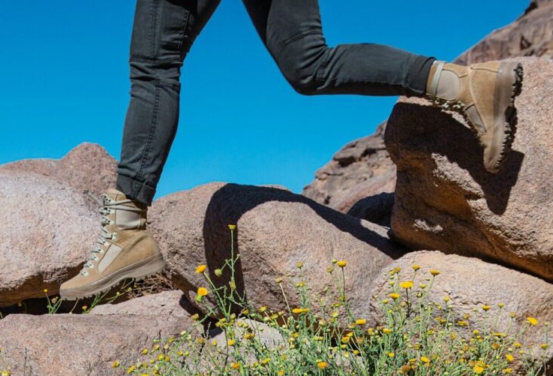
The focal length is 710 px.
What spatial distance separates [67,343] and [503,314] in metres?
1.90

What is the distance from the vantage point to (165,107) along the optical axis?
9.89 feet

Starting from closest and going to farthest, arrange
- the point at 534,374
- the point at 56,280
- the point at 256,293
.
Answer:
the point at 534,374 < the point at 256,293 < the point at 56,280

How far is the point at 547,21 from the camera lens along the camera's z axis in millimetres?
12087

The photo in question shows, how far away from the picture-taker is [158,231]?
367cm

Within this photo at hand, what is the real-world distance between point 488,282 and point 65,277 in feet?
7.83

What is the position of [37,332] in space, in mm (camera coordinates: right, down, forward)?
(-1070, 644, 3122)

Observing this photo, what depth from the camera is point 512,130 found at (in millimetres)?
3035

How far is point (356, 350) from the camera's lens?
8.26 feet

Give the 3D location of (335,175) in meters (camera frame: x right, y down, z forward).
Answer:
(0.80, -0.17, 9.66)

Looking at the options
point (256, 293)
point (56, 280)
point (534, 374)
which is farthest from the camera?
point (56, 280)

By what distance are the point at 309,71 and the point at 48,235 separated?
78.7 inches

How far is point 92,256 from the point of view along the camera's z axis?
10.7 feet

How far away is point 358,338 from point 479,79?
131cm

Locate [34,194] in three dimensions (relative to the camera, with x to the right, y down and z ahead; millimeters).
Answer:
(-1537, 43, 4458)

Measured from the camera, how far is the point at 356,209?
4.93 meters

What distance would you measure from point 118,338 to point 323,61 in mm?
1521

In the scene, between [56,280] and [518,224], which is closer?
[518,224]

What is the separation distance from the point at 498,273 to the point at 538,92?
83 centimetres

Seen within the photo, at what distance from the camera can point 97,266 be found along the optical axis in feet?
10.5

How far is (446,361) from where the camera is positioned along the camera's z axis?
2.57m

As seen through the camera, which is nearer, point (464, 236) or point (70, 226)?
point (464, 236)

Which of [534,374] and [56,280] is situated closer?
[534,374]
